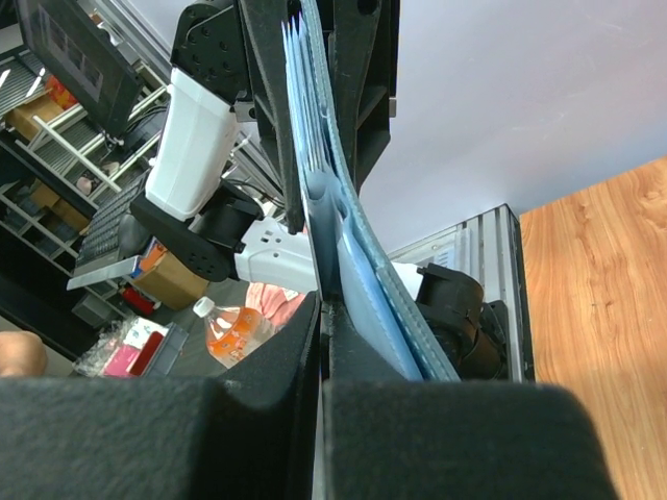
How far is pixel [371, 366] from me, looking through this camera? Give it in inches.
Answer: It's about 3.3 in away.
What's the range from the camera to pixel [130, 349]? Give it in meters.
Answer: Pixel [130, 349] sits about 3.459 m away.
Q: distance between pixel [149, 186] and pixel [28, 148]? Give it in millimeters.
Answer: I'd say 4420 mm.
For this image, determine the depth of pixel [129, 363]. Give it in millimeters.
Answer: 3389 mm or so.
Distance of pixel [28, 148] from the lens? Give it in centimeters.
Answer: About 397.7 cm from the camera.
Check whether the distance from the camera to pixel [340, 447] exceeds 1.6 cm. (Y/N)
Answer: Y
